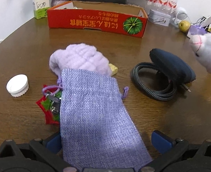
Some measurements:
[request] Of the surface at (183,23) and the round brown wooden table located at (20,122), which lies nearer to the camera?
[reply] The nearer to the camera, of the surface at (183,23) and the round brown wooden table located at (20,122), is the round brown wooden table located at (20,122).
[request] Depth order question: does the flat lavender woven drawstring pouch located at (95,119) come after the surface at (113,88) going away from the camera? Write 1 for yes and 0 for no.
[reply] 0
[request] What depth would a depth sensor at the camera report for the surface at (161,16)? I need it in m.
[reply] Relative to the camera, the surface at (161,16) sits at a depth of 0.562 metres.
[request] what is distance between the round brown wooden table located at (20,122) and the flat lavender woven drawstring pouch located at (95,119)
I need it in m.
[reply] The round brown wooden table located at (20,122) and the flat lavender woven drawstring pouch located at (95,119) sit about 0.110 metres from each other.
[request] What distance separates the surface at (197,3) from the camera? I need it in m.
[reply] From the lens, the surface at (197,3) is about 0.572 metres away.
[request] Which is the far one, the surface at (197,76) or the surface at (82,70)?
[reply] Of the surface at (197,76) and the surface at (82,70), the camera is farther from the surface at (197,76).
